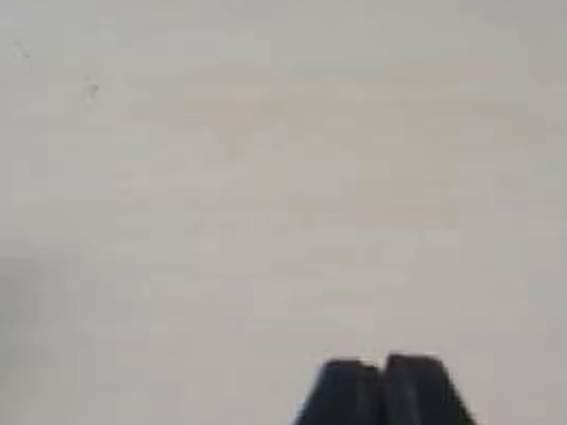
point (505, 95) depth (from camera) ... 48.9 cm.
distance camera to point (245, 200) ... 43.6 cm.
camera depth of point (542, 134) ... 46.2 cm.
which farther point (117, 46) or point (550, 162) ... Point (117, 46).
